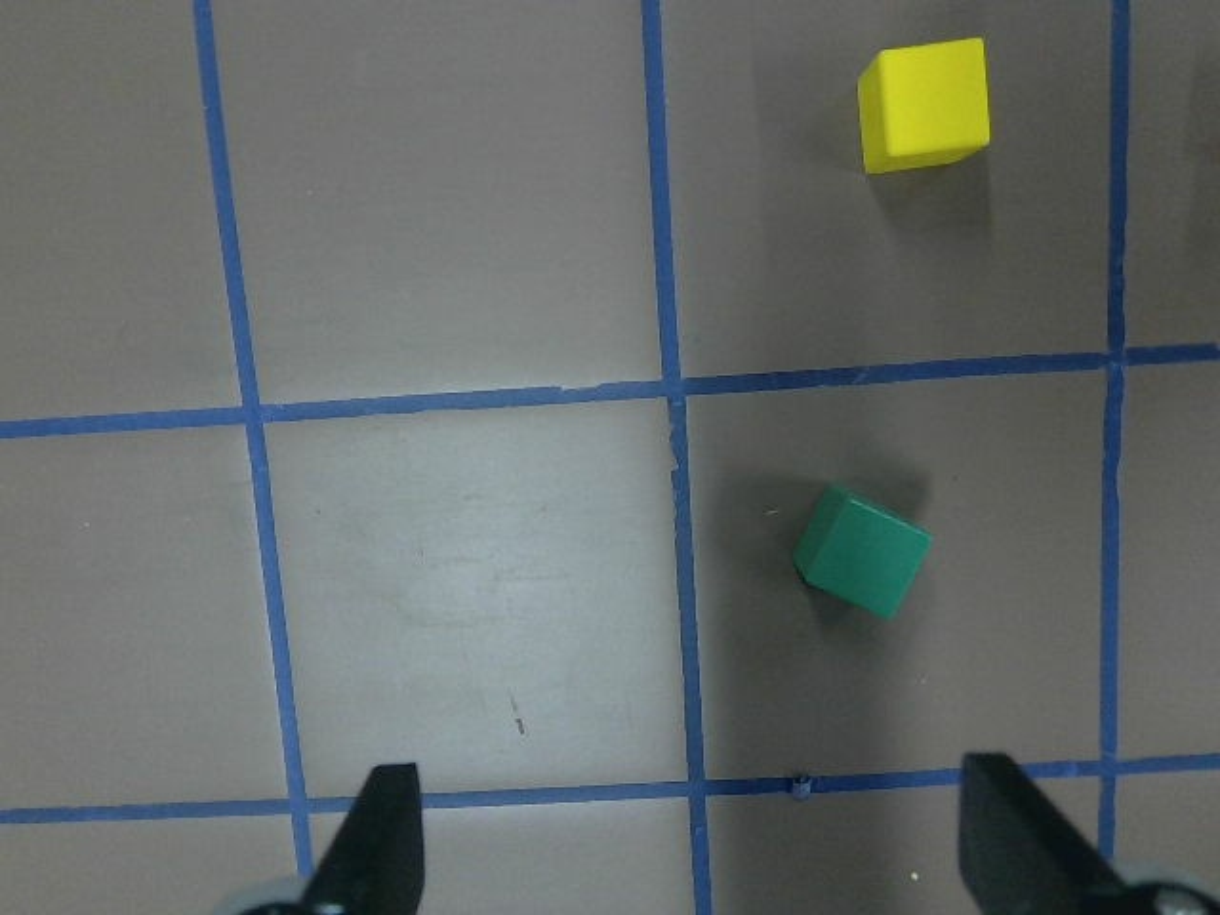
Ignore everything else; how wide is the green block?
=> That'd be about 61 mm.
